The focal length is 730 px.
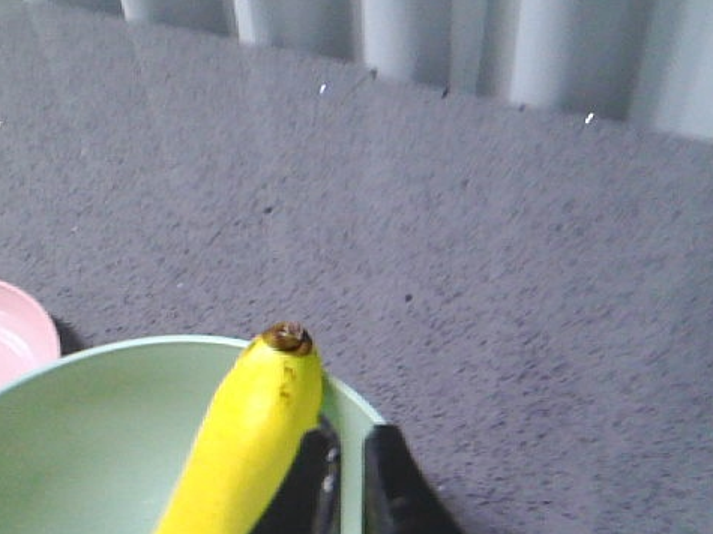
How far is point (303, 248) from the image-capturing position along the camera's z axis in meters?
0.475

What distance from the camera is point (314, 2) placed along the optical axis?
65.8 centimetres

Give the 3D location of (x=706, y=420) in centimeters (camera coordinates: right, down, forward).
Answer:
(17.1, 7.5, 36.5)

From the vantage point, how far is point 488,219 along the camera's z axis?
487mm

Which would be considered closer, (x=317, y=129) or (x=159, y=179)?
(x=159, y=179)

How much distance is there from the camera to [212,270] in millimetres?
463

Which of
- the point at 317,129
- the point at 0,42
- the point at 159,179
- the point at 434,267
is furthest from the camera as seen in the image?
the point at 0,42

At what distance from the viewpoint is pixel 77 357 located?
0.282 meters

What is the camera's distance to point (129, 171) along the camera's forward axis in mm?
552

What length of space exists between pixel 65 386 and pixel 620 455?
25.2cm

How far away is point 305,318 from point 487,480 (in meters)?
0.141

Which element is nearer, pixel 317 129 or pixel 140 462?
pixel 140 462

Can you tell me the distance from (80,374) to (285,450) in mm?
91

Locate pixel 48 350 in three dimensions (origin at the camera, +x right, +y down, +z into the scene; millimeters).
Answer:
(-165, 45, 390)

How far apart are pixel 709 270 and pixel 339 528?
412 millimetres

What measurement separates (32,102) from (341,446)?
2.073 feet

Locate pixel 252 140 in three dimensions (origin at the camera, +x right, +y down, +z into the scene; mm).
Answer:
(-81, -99, 576)

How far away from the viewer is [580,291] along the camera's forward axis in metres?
0.434

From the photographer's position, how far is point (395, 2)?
1.994ft

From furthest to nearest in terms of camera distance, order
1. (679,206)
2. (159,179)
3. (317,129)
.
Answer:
(317,129), (159,179), (679,206)

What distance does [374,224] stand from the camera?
490 millimetres

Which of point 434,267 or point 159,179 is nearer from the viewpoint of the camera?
point 434,267

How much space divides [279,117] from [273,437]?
15.40 inches
